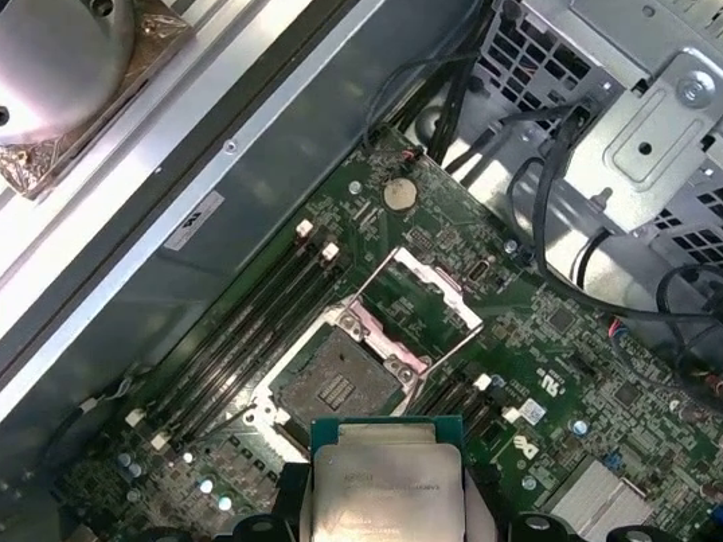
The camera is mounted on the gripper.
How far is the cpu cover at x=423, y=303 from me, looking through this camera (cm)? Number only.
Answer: 32.2
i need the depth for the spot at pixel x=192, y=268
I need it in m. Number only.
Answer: 0.257
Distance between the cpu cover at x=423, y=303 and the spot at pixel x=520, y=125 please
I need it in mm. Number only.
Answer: 130
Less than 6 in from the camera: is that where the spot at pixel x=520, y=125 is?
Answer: no
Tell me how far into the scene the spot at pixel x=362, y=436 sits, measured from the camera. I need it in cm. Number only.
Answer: 15.6
